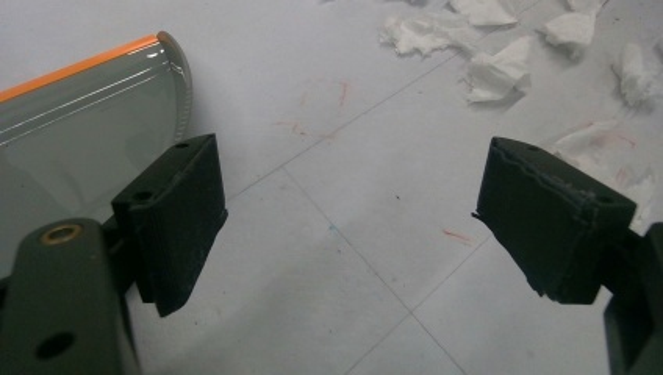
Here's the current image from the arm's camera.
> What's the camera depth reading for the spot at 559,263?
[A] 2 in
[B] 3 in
B
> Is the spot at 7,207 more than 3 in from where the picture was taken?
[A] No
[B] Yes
B
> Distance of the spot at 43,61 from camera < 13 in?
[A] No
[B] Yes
B
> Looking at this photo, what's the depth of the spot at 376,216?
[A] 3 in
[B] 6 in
B
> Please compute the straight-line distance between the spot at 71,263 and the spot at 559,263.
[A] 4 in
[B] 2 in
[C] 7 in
A
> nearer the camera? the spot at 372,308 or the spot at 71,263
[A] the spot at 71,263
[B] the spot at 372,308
A
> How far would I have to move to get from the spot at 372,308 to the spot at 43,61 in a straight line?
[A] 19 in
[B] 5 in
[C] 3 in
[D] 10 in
D
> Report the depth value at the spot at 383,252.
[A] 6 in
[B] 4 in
A
